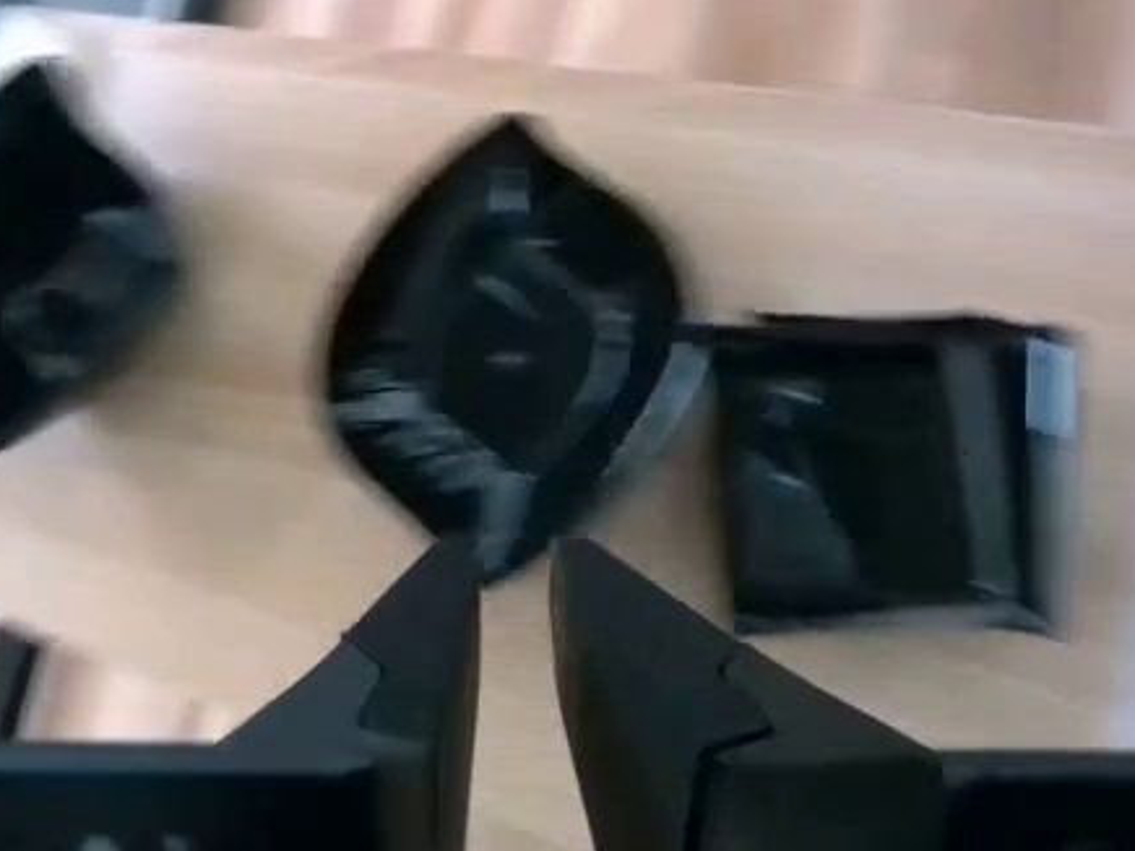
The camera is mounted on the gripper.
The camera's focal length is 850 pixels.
The square plate at x=881, y=467 should sit in the middle of the final image. Adding canvas is not allowed, only trimming: which side, right or left? left
The square plate at x=881, y=467 should sit in the middle of the final image. Trimming is not allowed, only adding canvas: which side, right or left? right
